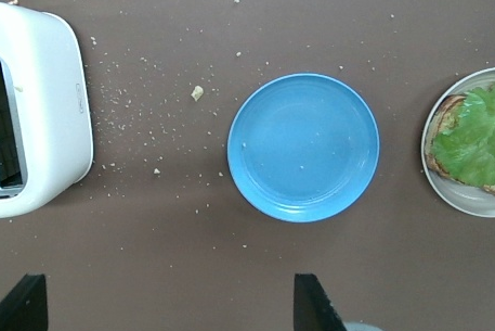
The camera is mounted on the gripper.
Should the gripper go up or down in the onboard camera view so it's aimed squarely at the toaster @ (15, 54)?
Up.
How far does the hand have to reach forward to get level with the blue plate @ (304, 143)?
0.400 m.
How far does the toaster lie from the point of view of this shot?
0.407 m.
